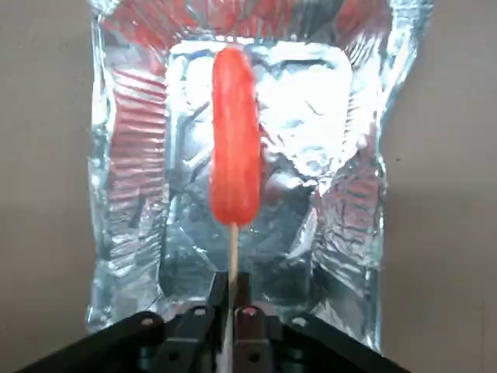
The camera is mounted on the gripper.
1. distance camera the orange-red sausage at (x=234, y=136)
15.6 centimeters
2. how long the orange-red sausage at (x=234, y=136) is?
9.3 centimeters
3. How wide is the orange-red sausage at (x=234, y=136) from the gripper's point of view?
2.5 centimeters
4. Quick one: depth of the wrinkly aluminum foil pan at (x=133, y=195)?
16.4 centimeters
